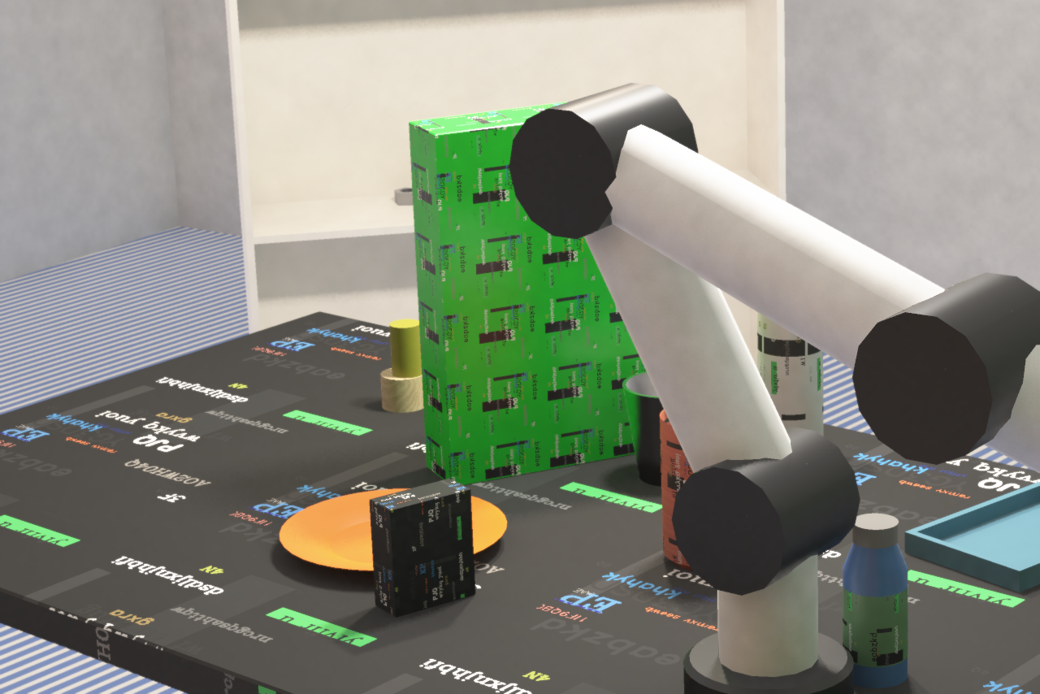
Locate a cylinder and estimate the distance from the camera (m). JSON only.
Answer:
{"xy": [400, 392], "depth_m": 2.274}

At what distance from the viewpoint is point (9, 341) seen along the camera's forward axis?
5200 millimetres

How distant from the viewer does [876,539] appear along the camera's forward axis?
1665 mm

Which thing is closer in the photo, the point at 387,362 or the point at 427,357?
the point at 427,357

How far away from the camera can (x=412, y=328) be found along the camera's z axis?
7.422 ft

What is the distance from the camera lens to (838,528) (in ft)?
5.341

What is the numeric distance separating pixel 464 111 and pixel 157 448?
1.352 m

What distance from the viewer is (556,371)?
2.099 m

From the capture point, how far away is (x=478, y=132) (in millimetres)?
2018

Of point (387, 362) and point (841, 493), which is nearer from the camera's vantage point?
point (841, 493)

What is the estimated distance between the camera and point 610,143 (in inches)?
62.22

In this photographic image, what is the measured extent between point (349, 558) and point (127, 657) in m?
0.195

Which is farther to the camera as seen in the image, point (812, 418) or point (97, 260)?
point (97, 260)

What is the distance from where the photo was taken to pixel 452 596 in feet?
6.092

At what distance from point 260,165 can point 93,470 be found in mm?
1342

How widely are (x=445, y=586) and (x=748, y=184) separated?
460 millimetres

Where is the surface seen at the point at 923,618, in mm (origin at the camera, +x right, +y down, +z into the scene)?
(281, 189, 1796)

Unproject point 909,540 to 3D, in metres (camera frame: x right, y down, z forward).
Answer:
(0.289, 0.143, 1.909)
